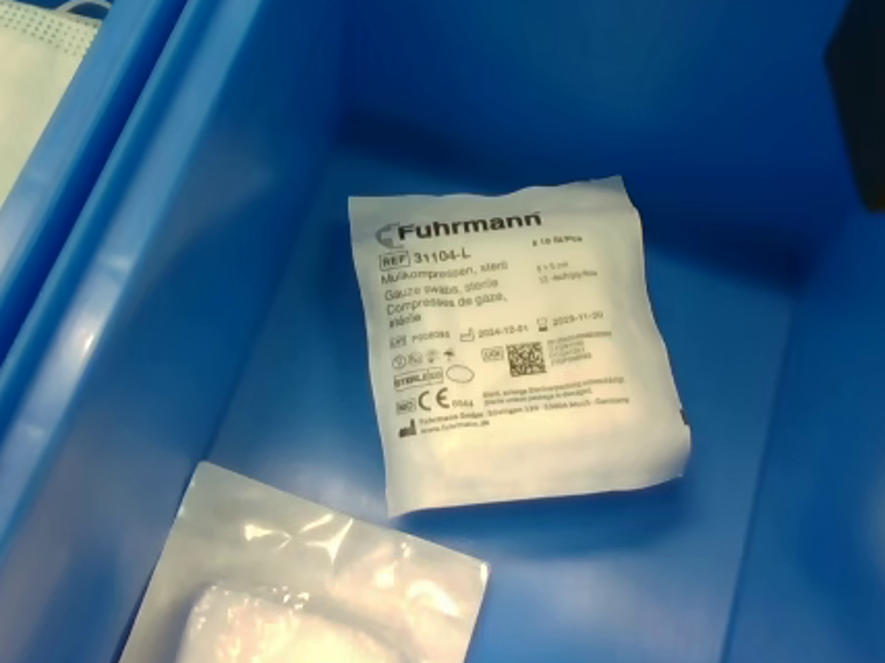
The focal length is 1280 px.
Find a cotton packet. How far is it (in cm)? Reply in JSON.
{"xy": [517, 353], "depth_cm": 31.1}
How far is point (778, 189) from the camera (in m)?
0.322
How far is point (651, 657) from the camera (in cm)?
29.8
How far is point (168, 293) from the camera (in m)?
0.236
